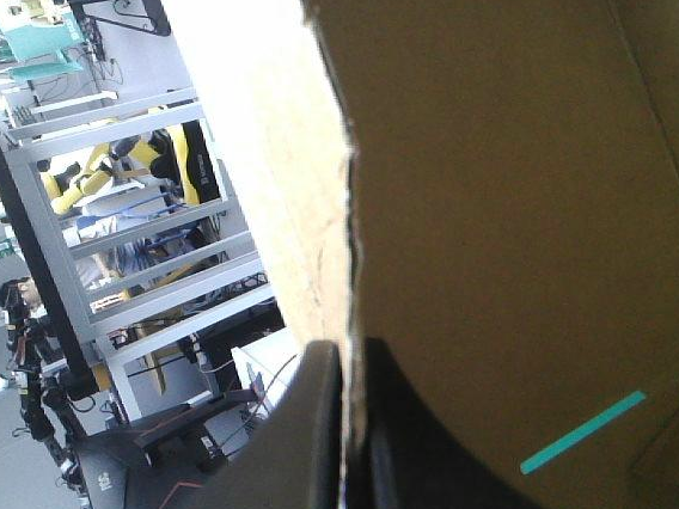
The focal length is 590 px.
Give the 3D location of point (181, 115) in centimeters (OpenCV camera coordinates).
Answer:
(-48.6, -42.9, 180.6)

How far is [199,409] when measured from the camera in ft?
5.797

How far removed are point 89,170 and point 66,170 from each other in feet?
0.444

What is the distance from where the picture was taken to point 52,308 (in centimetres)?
173.1

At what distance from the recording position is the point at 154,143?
129.55 inches

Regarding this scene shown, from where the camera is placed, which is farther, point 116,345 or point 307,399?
point 116,345

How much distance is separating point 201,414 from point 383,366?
175.0 cm

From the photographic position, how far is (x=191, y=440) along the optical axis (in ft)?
5.663

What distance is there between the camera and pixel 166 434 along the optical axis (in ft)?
5.556

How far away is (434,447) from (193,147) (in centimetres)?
316.8

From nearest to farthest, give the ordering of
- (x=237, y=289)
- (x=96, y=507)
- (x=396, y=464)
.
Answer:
1. (x=396, y=464)
2. (x=96, y=507)
3. (x=237, y=289)

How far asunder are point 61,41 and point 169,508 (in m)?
2.277

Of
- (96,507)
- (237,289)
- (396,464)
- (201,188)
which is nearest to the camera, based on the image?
(396,464)

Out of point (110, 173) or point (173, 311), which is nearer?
point (173, 311)

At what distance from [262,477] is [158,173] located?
3413 mm

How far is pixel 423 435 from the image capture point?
0.268 ft

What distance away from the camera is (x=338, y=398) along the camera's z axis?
9.6cm

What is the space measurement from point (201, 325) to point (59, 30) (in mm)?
1730

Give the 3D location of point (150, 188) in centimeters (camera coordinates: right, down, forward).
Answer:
(-115.4, -40.6, 360.9)

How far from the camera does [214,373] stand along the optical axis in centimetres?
225.5

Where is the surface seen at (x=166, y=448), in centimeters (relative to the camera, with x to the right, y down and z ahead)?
(-48.2, 54.2, 169.4)

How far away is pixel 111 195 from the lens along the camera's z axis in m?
3.493
